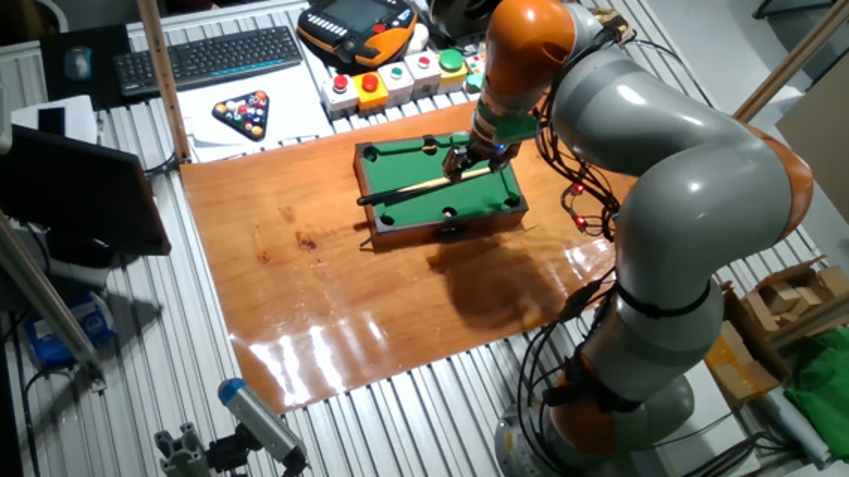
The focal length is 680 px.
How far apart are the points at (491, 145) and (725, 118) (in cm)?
45.3
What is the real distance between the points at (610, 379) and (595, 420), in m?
0.07
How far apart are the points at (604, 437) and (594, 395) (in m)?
0.07
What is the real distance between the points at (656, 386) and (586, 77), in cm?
40.9
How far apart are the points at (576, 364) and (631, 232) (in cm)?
28.4
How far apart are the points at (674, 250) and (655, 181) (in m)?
0.08
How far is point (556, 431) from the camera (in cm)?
98.2
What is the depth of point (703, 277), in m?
0.74
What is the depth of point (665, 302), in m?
0.78
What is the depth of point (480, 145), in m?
1.21
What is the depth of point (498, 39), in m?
0.98
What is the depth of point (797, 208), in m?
0.72
